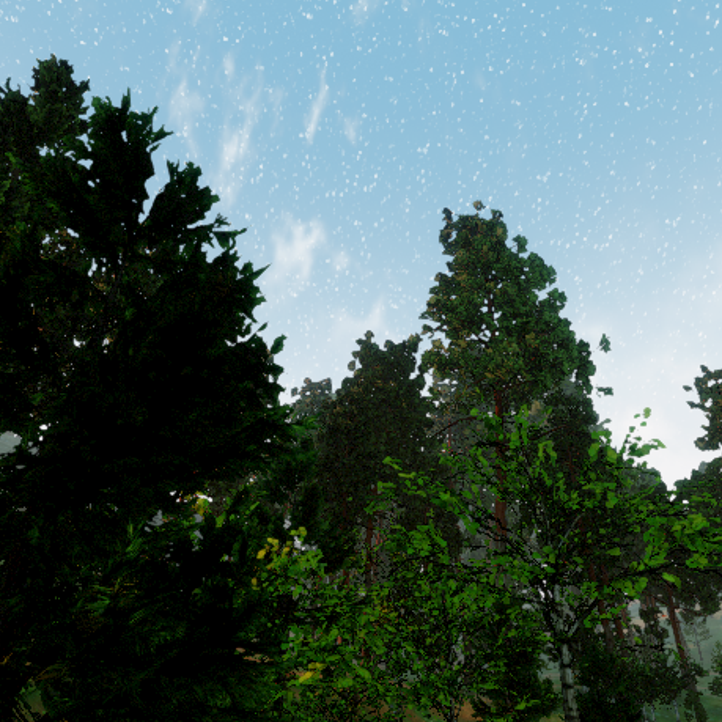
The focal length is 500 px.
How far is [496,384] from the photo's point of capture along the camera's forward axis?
51541mm

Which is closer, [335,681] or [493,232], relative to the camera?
[335,681]

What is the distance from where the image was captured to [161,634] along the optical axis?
2595 mm

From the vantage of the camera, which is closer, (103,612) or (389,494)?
(103,612)

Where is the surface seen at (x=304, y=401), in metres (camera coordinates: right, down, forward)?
(-8.78, 6.32, 75.51)

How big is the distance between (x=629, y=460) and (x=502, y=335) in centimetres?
3863

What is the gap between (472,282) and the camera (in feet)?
187

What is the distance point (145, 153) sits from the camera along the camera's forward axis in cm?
472

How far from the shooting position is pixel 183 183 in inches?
195

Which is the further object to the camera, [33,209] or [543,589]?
[33,209]

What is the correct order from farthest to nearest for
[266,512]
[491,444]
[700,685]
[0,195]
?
[700,685] → [0,195] → [266,512] → [491,444]

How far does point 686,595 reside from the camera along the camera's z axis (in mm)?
55836

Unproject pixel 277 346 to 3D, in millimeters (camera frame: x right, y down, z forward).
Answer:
(-601, -94, 3539)

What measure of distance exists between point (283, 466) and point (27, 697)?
40.7 feet

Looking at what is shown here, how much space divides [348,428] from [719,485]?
1627 inches

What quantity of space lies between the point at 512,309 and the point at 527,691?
36609mm

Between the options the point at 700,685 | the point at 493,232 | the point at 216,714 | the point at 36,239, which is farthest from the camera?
the point at 700,685

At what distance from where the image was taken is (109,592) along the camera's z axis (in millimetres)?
1728

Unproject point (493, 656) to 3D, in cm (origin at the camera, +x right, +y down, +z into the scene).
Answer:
(705, 1603, 2725)

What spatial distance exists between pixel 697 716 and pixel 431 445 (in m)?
32.4

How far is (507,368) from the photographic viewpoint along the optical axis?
48.3 metres

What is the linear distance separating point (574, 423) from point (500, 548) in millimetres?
15324

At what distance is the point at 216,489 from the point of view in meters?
44.2
